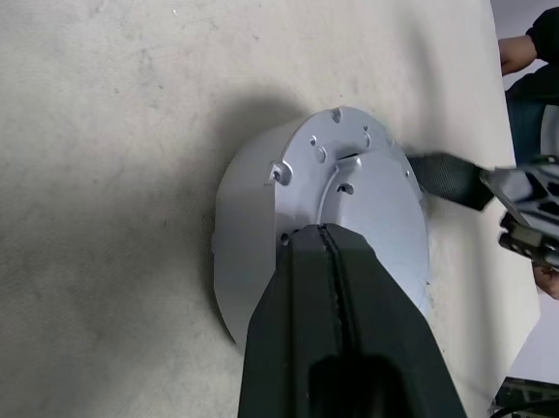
Distance of the point at (198, 66) from the lens in cm? Number only.
13.0
Estimate depth: the point at (192, 173). Measure in cm. Number only.
12.3
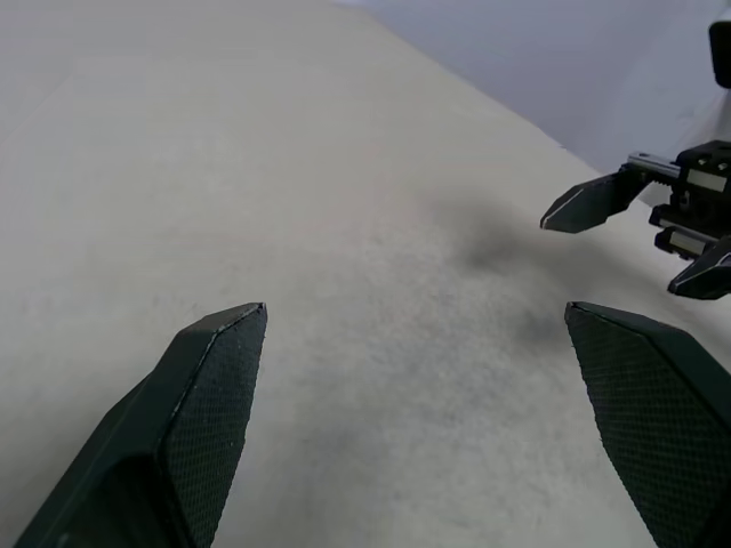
Distance of the point at (43, 325) from the lens in cm? Number only.
15.2
Estimate depth: the point at (330, 507). Measure in cm. Number only.
14.2
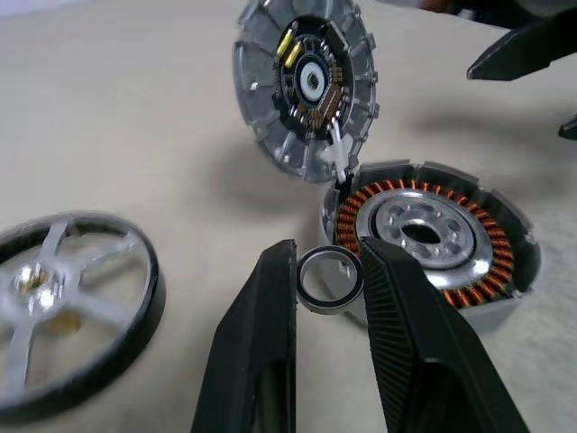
Distance of the point at (66, 280) from the lens in cm? Number only.
13.1
Estimate depth: the point at (62, 315). Measure in cm. Number only.
13.8
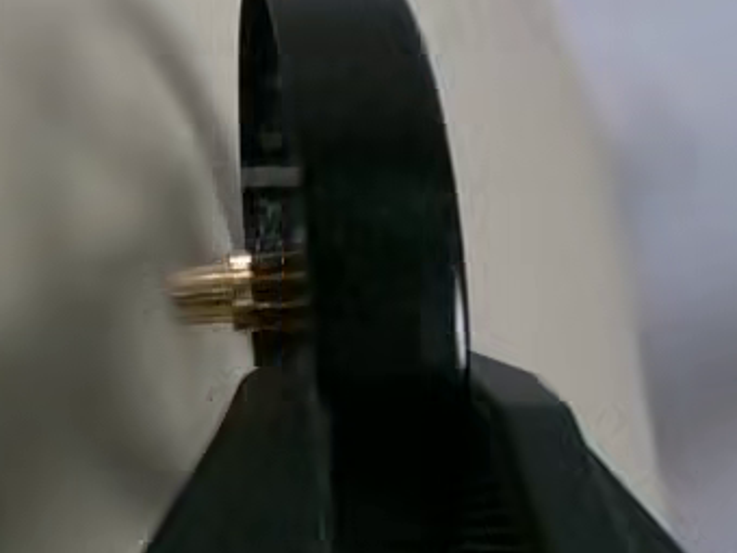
Distance of the point at (445, 211) from the lens in cm? Number only.
8.1
Estimate depth: the point at (33, 371). Measure in cm. Number only.
11.3
